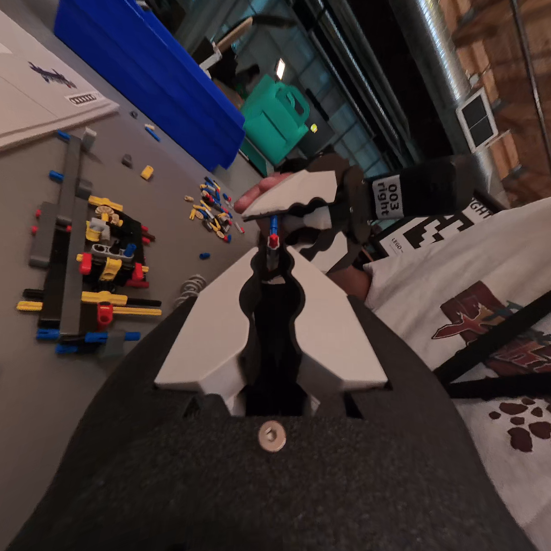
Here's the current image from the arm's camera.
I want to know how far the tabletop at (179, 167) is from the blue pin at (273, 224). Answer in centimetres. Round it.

31 cm.

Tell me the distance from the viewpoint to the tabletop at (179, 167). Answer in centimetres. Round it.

37 cm.

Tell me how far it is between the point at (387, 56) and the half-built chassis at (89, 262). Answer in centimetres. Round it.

564 cm.

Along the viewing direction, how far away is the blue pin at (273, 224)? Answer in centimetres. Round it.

14 cm.

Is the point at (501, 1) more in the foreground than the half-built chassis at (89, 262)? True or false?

False.

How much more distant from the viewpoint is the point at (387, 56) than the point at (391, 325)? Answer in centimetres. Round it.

361 cm.

